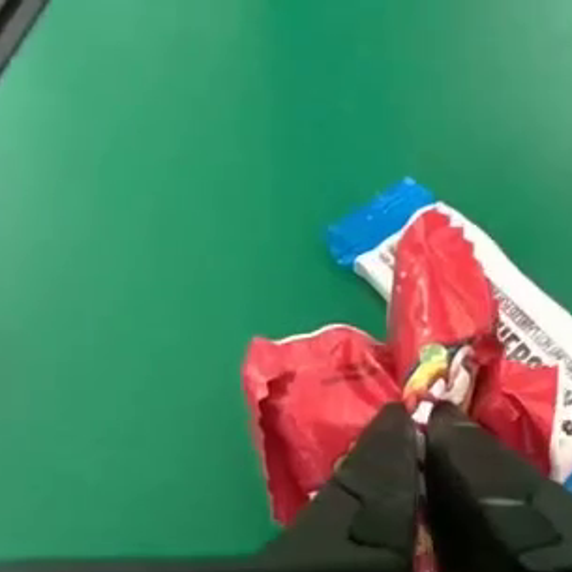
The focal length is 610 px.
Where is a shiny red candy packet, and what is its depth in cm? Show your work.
Location: (325, 376)
Edges: (245, 388), (495, 339)
Size in pixels = √((495 − 245)² + (388 − 339)²) = 255 px
True size ≈ 4.8 cm
Distance from the camera = focal length × true size / size in pixels = 610 × 4.8 / 255 = 11.5 cm
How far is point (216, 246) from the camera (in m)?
0.166
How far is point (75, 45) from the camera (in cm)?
19.4
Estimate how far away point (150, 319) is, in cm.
15.8
